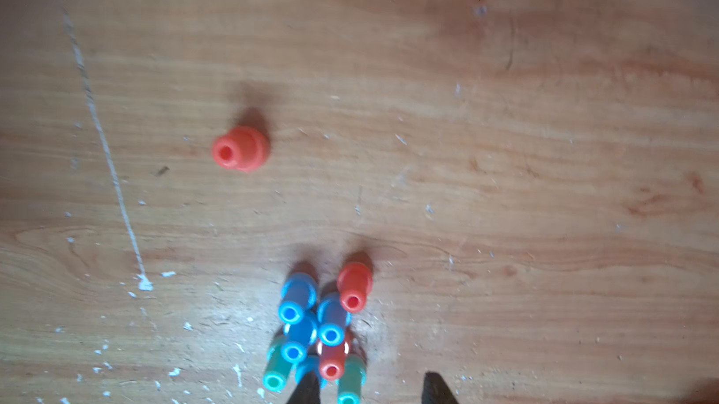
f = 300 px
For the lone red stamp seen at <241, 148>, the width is 3.5 cm.
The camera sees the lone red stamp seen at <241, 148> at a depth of 16.8 cm.
